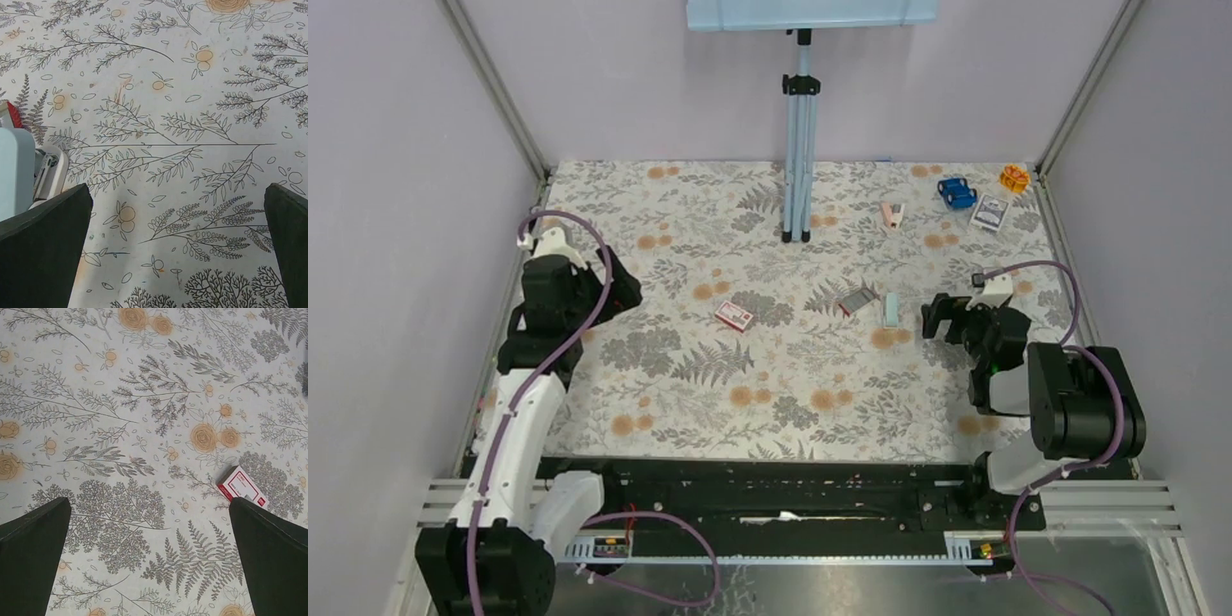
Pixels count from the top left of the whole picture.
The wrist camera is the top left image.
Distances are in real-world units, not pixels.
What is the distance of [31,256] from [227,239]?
0.377 feet

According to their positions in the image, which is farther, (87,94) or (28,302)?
(87,94)

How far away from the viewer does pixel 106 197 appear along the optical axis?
0.659 ft

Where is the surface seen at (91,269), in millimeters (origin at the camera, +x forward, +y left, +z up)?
(185, 37, -69)

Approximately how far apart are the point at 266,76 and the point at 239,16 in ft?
0.206

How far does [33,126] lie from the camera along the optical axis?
9.31 inches

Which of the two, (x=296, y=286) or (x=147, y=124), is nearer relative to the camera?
(x=296, y=286)

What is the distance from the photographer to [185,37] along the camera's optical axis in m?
0.241

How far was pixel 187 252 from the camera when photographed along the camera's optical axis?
0.579 feet

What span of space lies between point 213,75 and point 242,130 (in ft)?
0.164

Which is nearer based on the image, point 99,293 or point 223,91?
point 99,293

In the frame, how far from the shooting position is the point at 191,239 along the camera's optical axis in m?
0.179

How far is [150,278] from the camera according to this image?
0.175 metres

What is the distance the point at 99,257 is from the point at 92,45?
0.170 m

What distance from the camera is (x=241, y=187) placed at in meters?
0.184

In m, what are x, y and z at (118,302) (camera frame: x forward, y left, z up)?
(0.174, 0.020, -0.084)

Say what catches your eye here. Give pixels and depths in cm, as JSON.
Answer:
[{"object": "pale blue stapler", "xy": [8, 173], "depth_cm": 17.2}]

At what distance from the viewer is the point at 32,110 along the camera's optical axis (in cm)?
24.3
